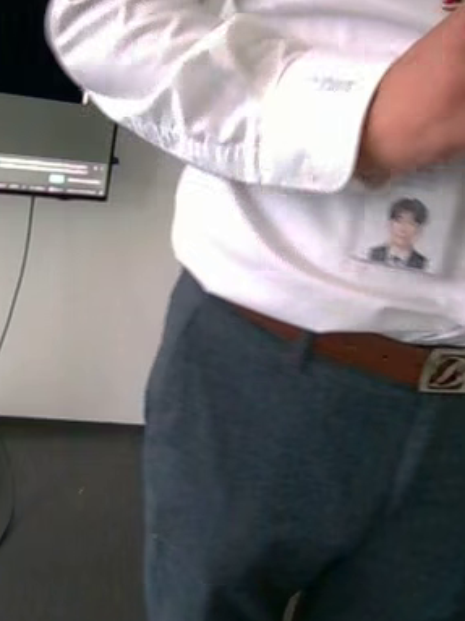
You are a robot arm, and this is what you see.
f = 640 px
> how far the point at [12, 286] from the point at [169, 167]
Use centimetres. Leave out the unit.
54
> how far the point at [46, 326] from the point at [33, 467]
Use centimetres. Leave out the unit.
41
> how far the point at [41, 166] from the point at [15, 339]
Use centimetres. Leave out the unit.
59
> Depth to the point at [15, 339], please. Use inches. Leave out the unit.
73
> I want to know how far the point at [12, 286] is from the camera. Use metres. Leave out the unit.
1.77
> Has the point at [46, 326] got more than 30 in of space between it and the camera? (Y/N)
Y.
